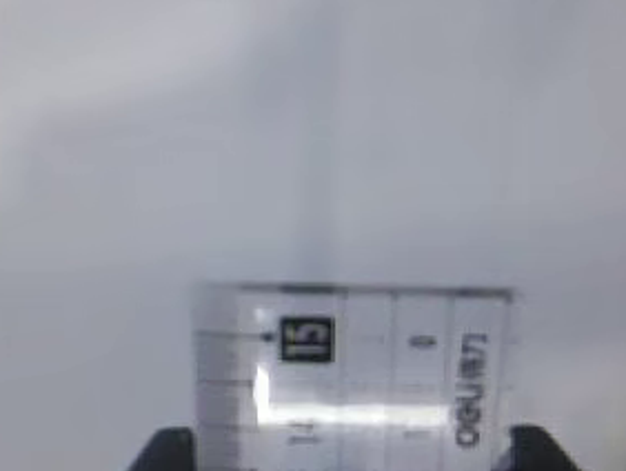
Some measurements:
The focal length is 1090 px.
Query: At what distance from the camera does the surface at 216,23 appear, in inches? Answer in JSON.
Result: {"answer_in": 5.9}
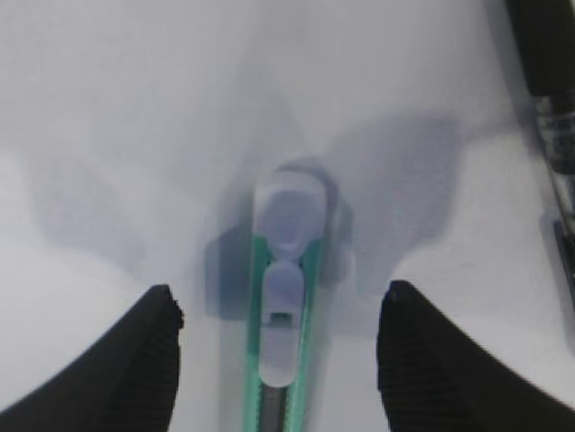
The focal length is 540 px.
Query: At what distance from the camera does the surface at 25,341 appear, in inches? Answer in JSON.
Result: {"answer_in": 5.5}
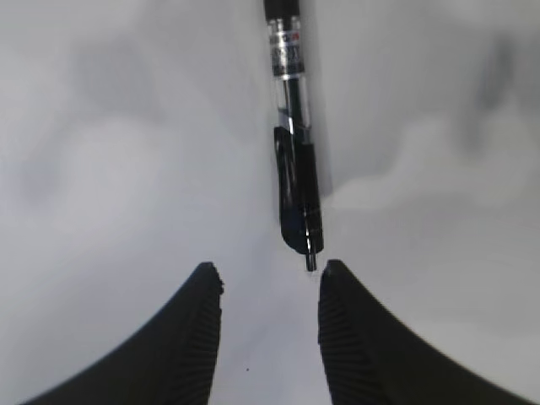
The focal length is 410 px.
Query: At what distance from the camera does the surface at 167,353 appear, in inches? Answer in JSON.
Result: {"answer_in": 2.9}
